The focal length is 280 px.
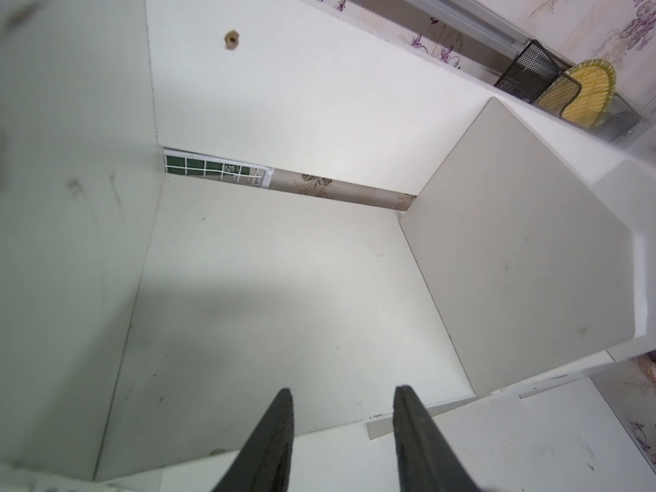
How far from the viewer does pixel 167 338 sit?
0.13 metres

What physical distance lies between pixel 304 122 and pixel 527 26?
458 mm

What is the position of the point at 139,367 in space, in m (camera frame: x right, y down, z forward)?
(-0.077, 0.047, 0.119)

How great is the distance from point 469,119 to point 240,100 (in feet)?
0.45

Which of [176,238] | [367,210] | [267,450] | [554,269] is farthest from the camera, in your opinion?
[367,210]

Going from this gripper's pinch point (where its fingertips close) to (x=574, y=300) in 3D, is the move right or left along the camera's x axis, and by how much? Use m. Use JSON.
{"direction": "right", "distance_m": 0.109}

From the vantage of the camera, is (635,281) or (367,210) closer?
(635,281)

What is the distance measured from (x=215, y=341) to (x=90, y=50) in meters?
0.11

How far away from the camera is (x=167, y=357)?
0.12m

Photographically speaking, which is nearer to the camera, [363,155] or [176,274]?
[176,274]

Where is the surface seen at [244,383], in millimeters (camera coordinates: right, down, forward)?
(-37, 58, 129)

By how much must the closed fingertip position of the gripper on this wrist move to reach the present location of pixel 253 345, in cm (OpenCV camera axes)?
(-4.3, -0.3, 4.4)

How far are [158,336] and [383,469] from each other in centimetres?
34.9

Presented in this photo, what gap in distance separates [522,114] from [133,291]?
237mm

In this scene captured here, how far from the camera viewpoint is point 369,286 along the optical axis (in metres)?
0.19

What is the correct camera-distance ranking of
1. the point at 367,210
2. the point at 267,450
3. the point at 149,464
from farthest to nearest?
the point at 367,210
the point at 149,464
the point at 267,450

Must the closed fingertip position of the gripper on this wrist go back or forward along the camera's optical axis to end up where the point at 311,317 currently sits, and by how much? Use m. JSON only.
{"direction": "forward", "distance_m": 0.064}

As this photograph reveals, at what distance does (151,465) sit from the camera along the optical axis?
0.10m

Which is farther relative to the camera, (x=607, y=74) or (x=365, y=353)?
(x=607, y=74)

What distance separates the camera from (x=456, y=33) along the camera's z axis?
1.234 ft

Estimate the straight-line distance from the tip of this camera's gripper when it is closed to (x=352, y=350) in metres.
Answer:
0.06

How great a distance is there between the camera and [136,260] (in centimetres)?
13.2

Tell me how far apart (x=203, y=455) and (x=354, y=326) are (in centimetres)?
9.0

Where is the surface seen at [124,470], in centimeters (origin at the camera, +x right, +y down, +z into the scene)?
(-7.0, 7.2, 10.1)

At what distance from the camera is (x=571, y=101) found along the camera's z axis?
0.36 meters

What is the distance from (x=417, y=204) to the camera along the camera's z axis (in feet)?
0.71

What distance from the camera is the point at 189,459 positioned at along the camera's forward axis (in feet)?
0.35
